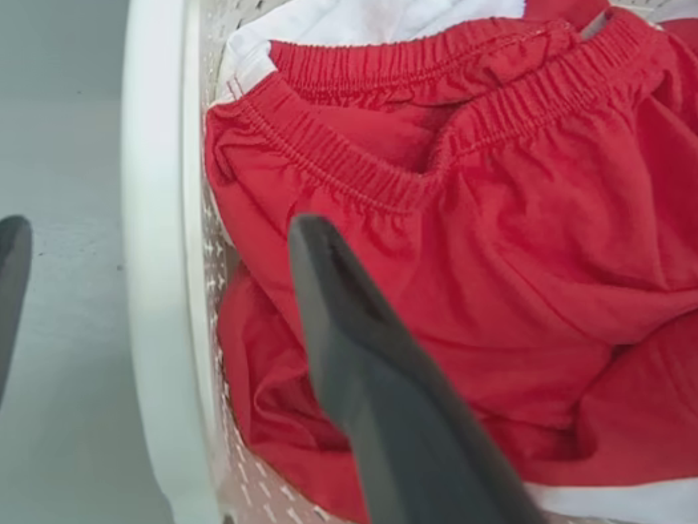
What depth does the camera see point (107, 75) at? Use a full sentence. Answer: Point (107, 75) sits 25.5 centimeters from the camera.
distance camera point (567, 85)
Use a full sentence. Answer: From where the picture was taken, point (567, 85) is about 23.0 centimeters away.
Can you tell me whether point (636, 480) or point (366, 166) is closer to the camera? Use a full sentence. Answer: Between point (636, 480) and point (366, 166), the one closer to the camera is point (366, 166).
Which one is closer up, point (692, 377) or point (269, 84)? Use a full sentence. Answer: Out of point (692, 377) and point (269, 84), closest to the camera is point (269, 84).
